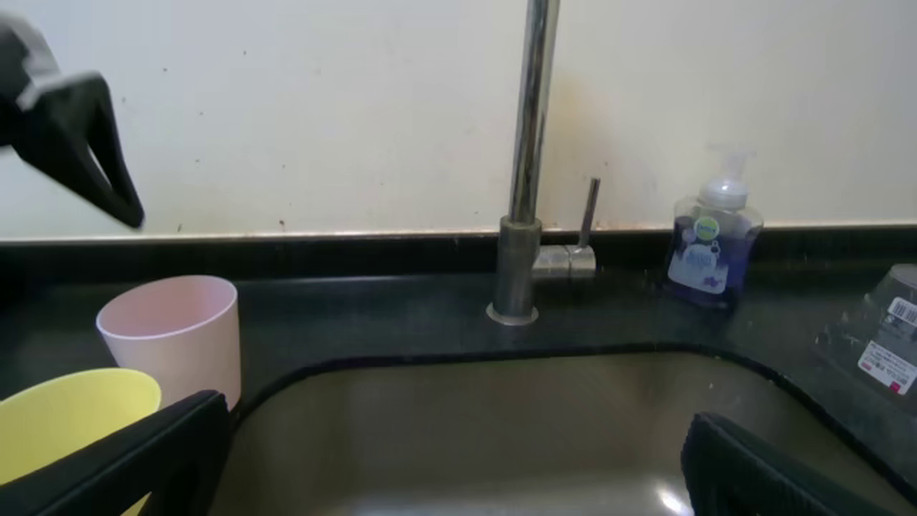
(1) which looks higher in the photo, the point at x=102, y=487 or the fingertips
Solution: the fingertips
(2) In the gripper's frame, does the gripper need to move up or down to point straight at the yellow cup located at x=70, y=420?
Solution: down
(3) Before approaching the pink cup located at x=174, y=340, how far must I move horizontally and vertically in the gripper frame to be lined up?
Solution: 0.166 m to the left; 0.091 m down
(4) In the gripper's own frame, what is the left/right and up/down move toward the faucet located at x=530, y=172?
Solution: 0.055 m to the right; 0.042 m down
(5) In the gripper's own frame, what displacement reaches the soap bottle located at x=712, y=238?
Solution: 0.242 m to the right; 0.118 m down; 0.345 m forward
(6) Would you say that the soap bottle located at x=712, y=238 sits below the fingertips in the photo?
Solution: no
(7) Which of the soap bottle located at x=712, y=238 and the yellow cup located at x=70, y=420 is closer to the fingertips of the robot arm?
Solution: the yellow cup
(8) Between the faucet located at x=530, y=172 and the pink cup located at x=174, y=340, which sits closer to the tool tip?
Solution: the pink cup
